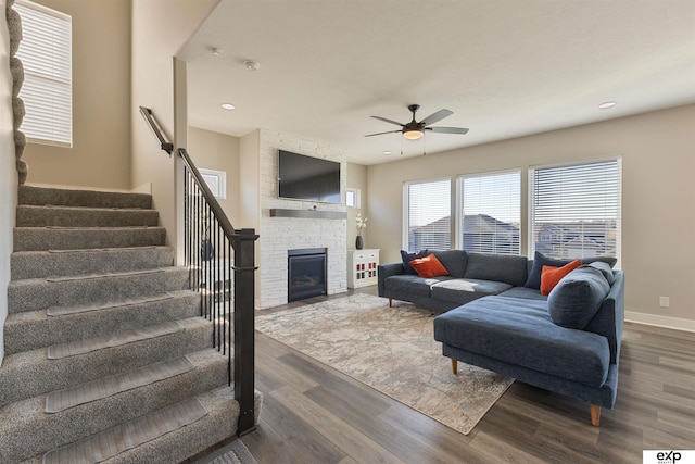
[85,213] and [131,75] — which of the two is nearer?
[85,213]

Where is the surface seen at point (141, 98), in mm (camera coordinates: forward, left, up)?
(3754, 2618, 1699)

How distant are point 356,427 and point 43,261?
2507 mm

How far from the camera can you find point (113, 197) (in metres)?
3.16

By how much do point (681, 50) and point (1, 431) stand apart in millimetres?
5231

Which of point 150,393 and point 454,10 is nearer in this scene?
point 150,393

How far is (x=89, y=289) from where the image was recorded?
82.6 inches

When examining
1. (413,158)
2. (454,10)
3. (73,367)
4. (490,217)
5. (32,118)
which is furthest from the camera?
(413,158)

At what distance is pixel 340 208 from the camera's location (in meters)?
5.94

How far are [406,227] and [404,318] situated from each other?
3011 mm

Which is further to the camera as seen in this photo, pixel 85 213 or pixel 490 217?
pixel 490 217

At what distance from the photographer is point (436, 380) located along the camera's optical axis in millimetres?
2469

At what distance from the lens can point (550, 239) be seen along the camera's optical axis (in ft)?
15.6

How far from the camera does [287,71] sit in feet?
9.93

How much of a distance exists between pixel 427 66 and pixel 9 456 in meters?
3.82

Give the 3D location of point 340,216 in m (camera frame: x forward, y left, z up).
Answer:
(5.80, 0.14, 0.30)

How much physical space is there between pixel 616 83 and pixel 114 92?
20.3 feet

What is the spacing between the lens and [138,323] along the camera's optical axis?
2068 mm

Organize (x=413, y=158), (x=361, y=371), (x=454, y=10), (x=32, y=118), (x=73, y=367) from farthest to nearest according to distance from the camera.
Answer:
1. (x=413, y=158)
2. (x=32, y=118)
3. (x=361, y=371)
4. (x=454, y=10)
5. (x=73, y=367)

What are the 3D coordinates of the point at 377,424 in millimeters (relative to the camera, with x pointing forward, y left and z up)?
(1938, -196, -1262)

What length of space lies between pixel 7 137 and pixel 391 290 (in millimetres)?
4279

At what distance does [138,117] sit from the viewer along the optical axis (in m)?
3.90

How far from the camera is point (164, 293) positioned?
234 centimetres
